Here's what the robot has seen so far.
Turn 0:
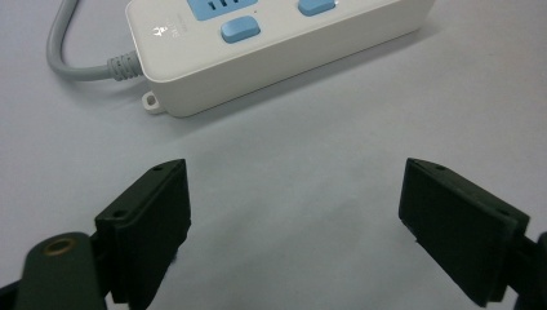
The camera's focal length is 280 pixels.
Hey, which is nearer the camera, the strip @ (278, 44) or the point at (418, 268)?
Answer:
The point at (418, 268), it seems.
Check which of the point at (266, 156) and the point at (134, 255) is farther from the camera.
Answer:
I think the point at (266, 156).
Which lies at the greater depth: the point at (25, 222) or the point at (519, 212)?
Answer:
My answer is the point at (25, 222).
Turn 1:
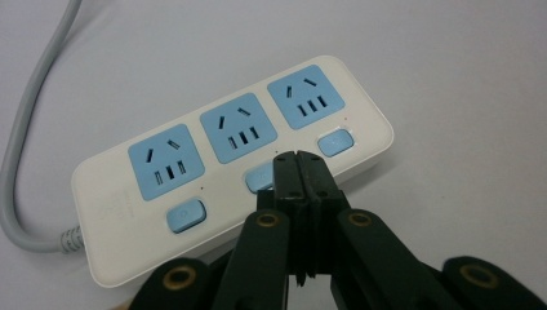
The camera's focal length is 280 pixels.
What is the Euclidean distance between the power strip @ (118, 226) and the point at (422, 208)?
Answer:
~16.4 centimeters
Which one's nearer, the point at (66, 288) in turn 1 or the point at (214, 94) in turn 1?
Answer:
the point at (66, 288) in turn 1
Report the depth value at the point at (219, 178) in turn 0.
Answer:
I'd say 13.2 centimeters.
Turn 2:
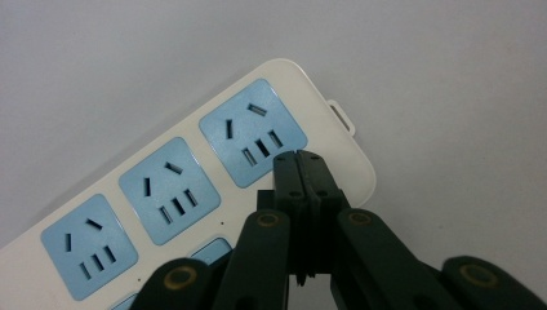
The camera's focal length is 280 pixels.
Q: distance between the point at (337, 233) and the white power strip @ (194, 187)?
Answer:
The distance is about 6.5 centimeters.
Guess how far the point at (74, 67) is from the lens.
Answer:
The camera is 15.7 centimeters from the point at (74, 67).
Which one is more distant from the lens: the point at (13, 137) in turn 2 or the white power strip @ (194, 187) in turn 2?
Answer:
The farther one is the point at (13, 137) in turn 2.
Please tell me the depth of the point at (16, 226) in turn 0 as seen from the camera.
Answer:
I'd estimate 12.6 centimeters.
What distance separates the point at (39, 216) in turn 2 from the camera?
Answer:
Maybe 15.2 centimeters.
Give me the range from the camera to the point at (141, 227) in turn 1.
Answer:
Looks like 13.4 centimeters.
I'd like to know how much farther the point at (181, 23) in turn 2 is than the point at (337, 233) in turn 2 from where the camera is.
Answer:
Estimated 8.3 centimeters.
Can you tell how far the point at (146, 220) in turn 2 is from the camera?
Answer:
The camera is 11.5 centimeters from the point at (146, 220) in turn 2.
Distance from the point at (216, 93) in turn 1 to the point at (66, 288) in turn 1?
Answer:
~14.5 centimeters
